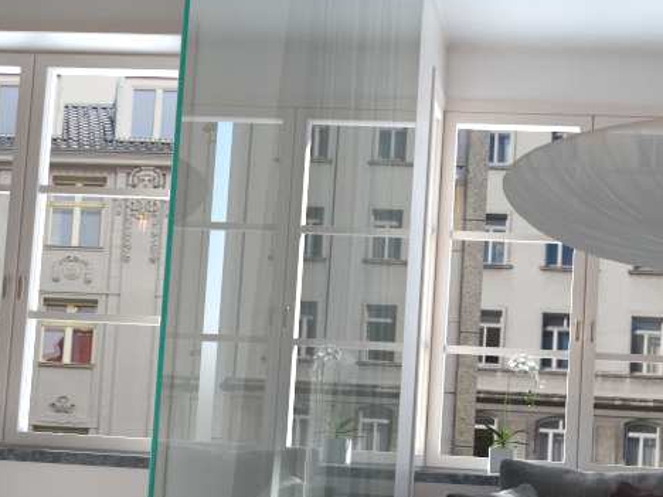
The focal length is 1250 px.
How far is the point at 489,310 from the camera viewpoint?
63474 millimetres

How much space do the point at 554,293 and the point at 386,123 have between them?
5908cm

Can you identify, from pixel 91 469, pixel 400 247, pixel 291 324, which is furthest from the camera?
pixel 91 469

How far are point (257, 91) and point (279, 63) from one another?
0.65ft

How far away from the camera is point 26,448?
5226 mm

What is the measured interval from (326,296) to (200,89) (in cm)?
120

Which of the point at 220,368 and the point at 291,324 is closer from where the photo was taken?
the point at 220,368

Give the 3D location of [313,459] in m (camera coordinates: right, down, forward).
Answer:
(-0.04, 0.53, 3.13)

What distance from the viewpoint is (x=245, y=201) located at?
7.89ft

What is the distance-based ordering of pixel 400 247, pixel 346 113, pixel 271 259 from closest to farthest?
pixel 271 259 → pixel 346 113 → pixel 400 247

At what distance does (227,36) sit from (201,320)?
506 mm

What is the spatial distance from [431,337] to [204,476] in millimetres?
3600

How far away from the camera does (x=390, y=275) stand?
14.3ft

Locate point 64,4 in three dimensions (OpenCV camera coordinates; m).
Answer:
(-1.07, -0.97, 5.25)

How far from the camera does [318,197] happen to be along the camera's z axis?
3.08 meters

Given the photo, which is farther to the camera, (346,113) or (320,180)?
(346,113)

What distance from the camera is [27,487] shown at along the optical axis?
4.94 meters

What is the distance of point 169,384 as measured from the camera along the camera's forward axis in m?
1.98

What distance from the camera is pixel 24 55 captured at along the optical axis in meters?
5.50

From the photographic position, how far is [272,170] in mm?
2610

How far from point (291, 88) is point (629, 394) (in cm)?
5888

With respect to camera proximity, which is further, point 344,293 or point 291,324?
point 344,293

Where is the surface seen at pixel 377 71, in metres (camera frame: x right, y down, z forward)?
(0.14, -0.54, 3.92)
